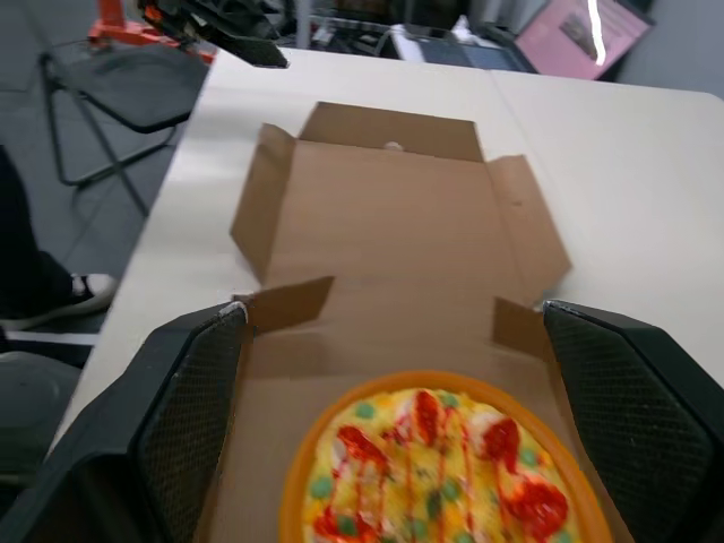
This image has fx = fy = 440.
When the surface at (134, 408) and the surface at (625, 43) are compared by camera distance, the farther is the surface at (625, 43).
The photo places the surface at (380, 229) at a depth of 39.4 cm.
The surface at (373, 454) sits 22.2 cm from the camera.
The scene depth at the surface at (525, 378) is 30.8 cm.
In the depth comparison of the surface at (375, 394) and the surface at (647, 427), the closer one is the surface at (647, 427).
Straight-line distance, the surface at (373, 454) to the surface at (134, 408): 18.2 cm.
